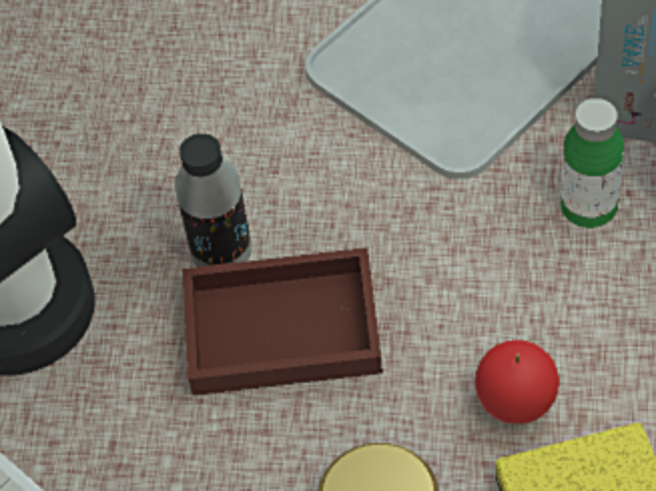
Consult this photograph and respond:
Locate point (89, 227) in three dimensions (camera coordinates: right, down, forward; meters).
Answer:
(-0.189, -0.014, 1.444)

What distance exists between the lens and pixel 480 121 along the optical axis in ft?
4.827

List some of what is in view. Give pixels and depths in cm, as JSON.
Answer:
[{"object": "tray", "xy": [279, 321], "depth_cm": 137.8}]

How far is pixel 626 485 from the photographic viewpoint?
125.6 centimetres

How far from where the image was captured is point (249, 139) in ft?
4.861

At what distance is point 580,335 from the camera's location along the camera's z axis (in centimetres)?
135.5

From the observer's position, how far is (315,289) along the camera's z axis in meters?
1.392

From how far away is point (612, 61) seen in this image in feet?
4.529

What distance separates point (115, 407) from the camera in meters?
1.350

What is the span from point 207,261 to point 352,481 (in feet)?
0.750

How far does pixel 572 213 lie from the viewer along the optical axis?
4.599 ft

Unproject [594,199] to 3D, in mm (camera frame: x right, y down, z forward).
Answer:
(203, -35, 1377)
